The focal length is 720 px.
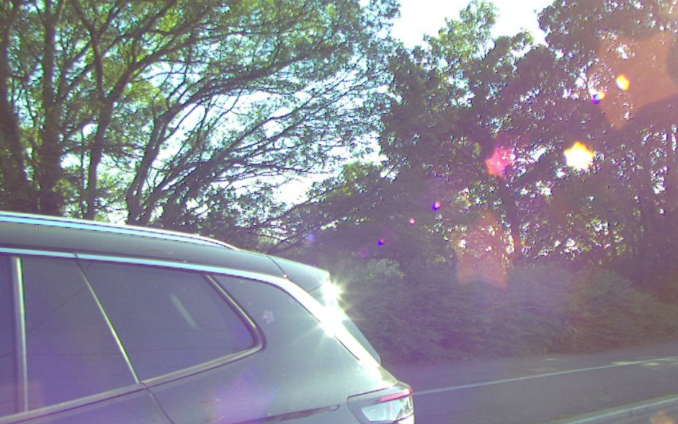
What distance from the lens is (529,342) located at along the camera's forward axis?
13.5 meters

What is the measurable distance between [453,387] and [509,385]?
0.89 meters

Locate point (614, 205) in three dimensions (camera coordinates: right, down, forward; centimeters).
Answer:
(709, -15, 1875)

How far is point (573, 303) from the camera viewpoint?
14.5 meters

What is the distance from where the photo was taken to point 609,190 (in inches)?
728

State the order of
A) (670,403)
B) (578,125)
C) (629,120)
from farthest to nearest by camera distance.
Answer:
1. (629,120)
2. (578,125)
3. (670,403)

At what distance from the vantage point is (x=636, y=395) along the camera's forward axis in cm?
871

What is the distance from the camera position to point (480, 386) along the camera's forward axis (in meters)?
9.07

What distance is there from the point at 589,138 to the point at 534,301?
8011 mm

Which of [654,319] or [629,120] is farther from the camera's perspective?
[629,120]

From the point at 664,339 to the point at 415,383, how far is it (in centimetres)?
1029

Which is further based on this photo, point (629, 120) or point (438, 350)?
point (629, 120)

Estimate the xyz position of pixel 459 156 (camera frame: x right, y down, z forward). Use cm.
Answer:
(441, -190, 2661)

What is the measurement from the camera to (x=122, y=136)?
9429mm

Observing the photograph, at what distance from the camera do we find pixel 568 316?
48.1ft

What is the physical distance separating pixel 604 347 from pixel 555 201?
5.65 meters

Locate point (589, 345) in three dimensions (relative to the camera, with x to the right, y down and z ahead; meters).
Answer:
(5.33, 2.73, 15.21)

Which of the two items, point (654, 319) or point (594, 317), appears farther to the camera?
point (654, 319)

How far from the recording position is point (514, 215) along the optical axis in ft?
80.9

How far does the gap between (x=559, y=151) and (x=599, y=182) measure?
1937mm

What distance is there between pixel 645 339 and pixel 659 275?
427cm

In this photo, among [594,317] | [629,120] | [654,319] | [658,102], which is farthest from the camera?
[629,120]

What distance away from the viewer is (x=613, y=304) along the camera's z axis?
15.7m
